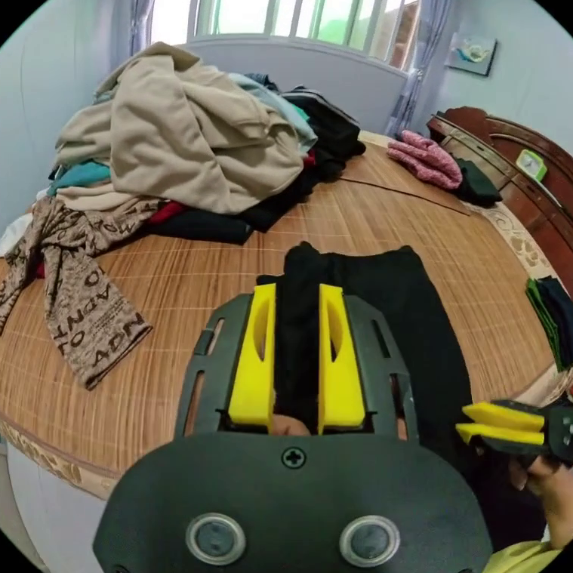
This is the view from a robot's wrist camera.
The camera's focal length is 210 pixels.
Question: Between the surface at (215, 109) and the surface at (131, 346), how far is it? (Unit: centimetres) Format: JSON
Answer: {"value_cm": 43.6}

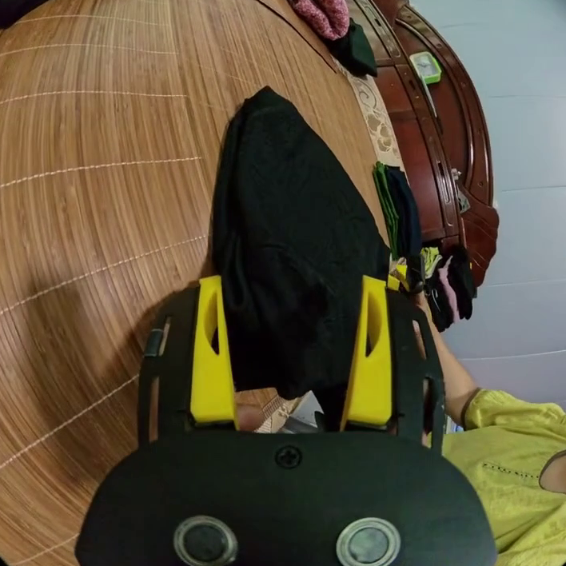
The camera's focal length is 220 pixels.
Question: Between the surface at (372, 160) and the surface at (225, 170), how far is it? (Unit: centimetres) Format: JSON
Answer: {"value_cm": 81.6}

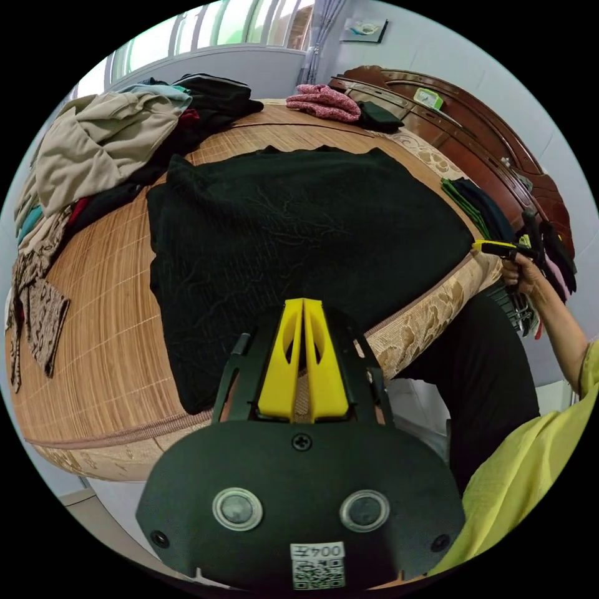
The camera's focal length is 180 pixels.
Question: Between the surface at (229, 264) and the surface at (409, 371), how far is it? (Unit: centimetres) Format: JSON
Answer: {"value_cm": 54.8}

